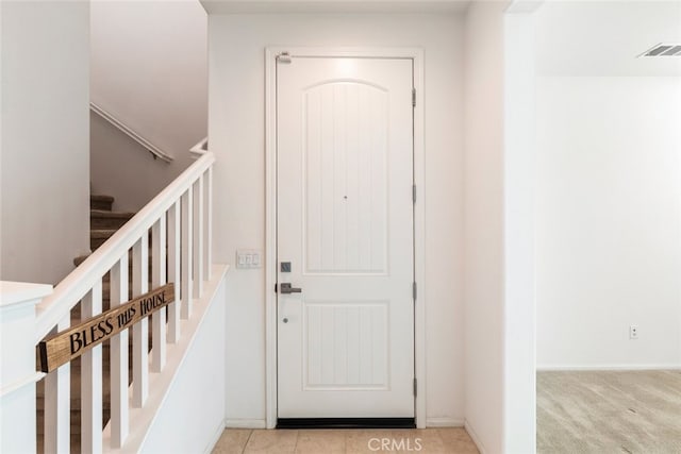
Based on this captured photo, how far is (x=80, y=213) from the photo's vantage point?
256cm

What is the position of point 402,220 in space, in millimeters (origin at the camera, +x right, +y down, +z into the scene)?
(402, -41, 2492)

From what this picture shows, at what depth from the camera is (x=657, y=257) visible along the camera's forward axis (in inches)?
138

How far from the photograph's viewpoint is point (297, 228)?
2.49m

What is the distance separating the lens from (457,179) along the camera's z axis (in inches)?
98.7

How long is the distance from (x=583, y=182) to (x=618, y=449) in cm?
216

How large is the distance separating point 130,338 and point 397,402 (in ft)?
5.47

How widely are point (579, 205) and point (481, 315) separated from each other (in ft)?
6.43

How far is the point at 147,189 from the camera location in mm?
3773

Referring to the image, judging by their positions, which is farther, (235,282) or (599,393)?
(599,393)

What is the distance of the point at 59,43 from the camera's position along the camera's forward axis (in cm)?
240

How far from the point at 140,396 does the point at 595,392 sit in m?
3.21

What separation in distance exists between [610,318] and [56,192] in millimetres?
4457

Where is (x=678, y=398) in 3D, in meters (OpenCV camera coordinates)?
(2.56, 1.30, 2.92)

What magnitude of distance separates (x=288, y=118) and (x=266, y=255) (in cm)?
90

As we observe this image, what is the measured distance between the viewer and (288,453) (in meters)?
2.18

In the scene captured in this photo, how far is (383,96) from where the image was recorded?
2.50m

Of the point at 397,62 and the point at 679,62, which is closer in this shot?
the point at 397,62

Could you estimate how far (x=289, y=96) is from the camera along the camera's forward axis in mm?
2488

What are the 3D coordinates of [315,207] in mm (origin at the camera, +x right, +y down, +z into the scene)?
(-161, -124, 2490)

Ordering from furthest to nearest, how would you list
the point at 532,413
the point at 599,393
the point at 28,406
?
the point at 599,393
the point at 532,413
the point at 28,406

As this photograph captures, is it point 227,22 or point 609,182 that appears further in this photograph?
point 609,182

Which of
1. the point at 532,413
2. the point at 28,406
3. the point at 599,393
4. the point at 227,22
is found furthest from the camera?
the point at 599,393
